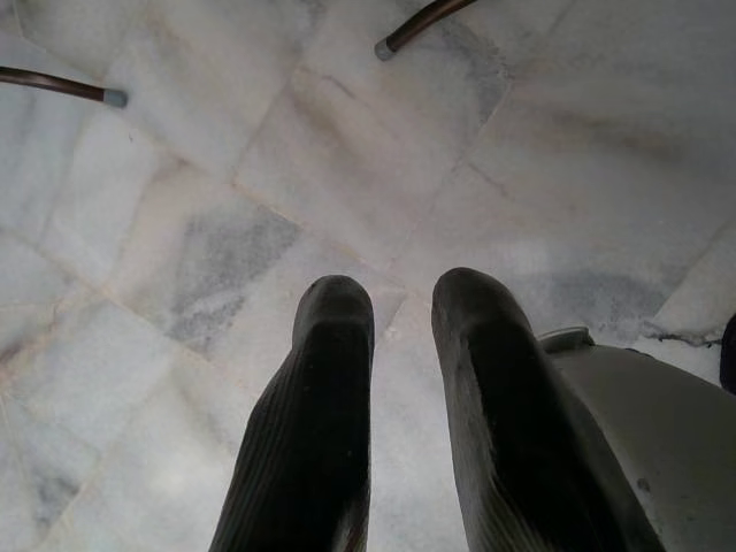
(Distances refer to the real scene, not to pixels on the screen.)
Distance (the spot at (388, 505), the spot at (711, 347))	46 cm
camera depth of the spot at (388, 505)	64 cm
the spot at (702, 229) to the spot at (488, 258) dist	26 cm
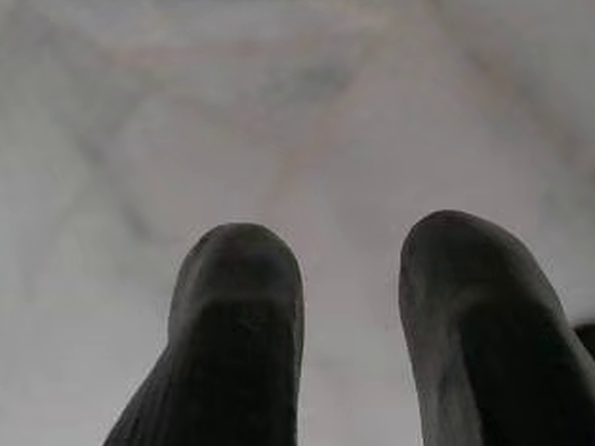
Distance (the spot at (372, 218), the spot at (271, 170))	10 cm
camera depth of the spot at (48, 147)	71 cm
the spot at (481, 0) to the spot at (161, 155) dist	30 cm
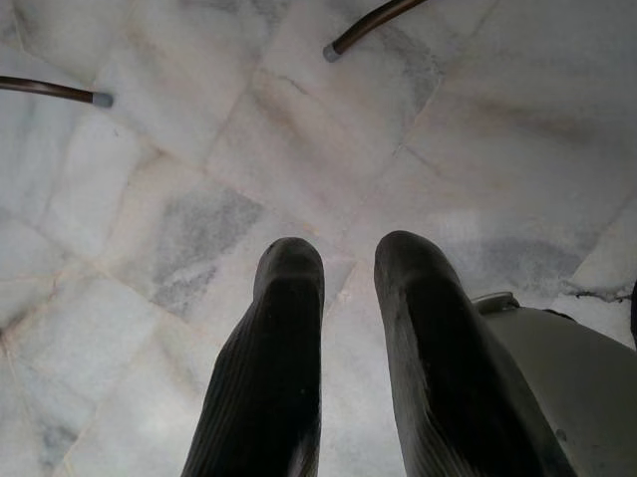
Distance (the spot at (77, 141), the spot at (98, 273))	25 cm
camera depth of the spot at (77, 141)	75 cm
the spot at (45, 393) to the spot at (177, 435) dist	28 cm
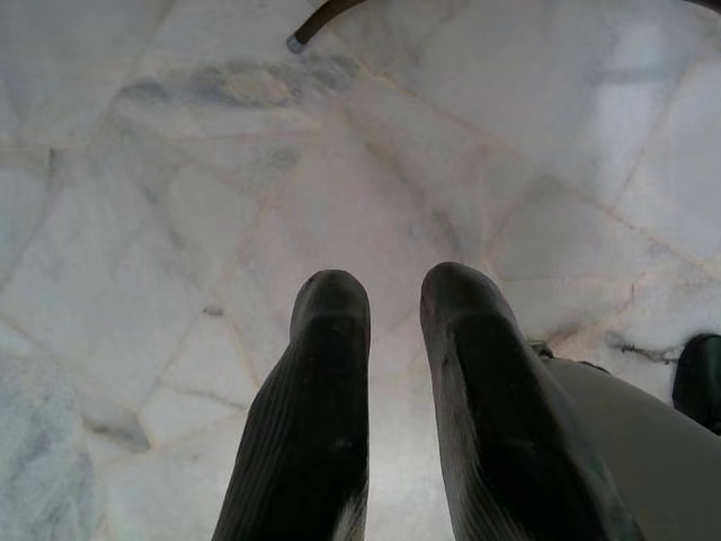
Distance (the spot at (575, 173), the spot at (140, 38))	70 cm
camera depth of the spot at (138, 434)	70 cm
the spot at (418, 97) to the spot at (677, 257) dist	41 cm
